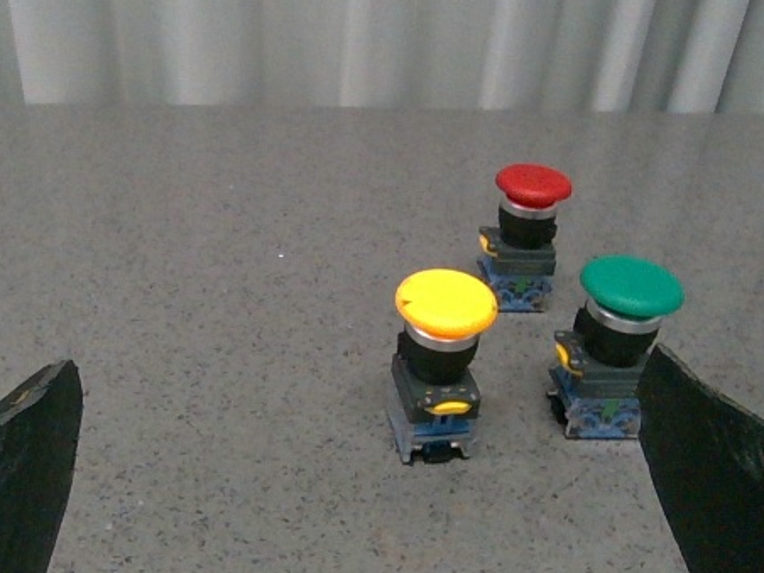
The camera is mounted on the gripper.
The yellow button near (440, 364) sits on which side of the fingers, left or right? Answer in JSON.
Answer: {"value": "right"}
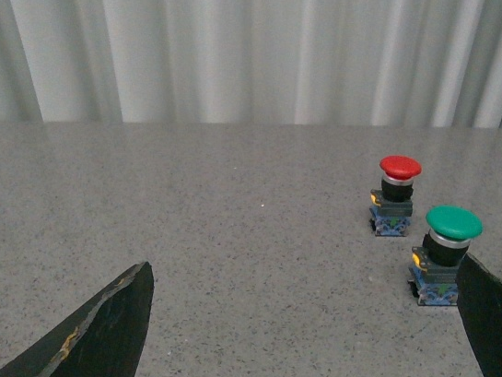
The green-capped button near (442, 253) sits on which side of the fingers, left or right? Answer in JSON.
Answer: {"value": "right"}
